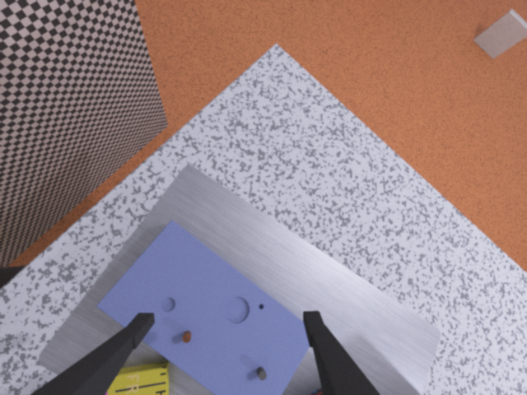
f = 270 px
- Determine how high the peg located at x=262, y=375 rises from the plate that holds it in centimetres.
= 1.1
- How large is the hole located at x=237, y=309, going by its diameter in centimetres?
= 2.5
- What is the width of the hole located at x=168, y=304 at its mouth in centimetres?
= 1.3
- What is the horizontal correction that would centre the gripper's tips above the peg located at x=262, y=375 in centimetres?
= 8.4
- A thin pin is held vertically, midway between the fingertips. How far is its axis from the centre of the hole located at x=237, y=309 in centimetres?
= 2.4
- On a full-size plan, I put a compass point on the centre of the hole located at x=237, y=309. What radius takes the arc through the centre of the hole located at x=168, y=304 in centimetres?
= 6.6
